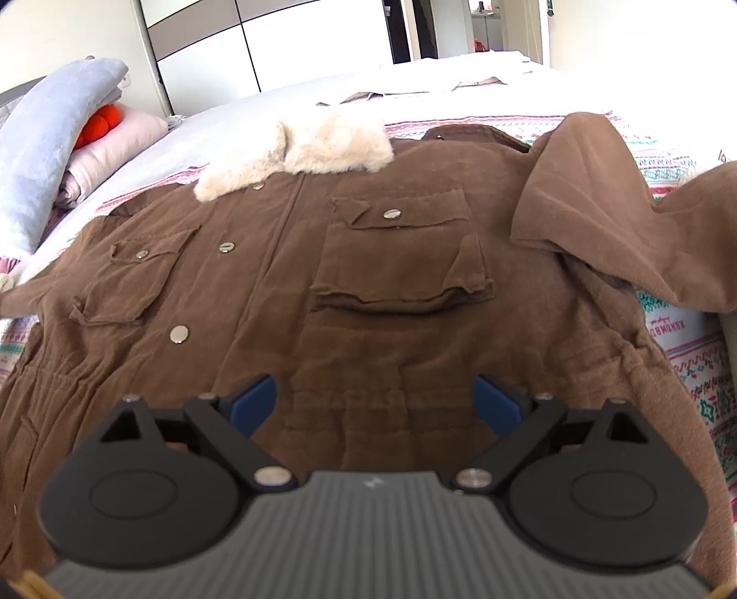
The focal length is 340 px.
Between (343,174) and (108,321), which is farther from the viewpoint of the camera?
(343,174)

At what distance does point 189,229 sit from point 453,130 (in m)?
0.32

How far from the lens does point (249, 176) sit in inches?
14.52

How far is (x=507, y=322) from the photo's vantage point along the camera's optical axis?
173 mm

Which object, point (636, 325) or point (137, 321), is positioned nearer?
point (636, 325)

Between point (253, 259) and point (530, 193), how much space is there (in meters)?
0.22

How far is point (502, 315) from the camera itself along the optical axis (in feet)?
0.58

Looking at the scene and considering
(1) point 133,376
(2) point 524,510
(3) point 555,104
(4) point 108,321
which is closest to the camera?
(2) point 524,510

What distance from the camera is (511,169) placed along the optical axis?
0.29 m

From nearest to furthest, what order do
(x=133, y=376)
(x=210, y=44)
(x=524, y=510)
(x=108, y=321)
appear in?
1. (x=524, y=510)
2. (x=133, y=376)
3. (x=108, y=321)
4. (x=210, y=44)

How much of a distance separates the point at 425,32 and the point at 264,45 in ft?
6.72

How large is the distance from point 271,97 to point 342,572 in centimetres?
125.2

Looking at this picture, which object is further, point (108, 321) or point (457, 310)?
point (108, 321)

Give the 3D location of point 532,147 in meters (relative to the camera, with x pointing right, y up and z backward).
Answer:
(0.148, 0.143, -0.271)

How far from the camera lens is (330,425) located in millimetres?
151

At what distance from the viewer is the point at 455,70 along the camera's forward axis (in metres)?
0.66

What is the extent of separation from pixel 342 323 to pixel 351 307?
0.01 m

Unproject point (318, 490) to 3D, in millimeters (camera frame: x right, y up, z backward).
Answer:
(-10, -34, -54)

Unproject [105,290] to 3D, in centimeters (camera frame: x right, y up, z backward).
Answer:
(-28.6, 1.2, -28.4)

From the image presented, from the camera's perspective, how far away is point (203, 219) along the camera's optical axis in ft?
1.13

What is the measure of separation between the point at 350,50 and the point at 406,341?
211.0cm

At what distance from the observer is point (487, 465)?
0.06m

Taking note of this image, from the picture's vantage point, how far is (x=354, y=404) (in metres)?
0.16
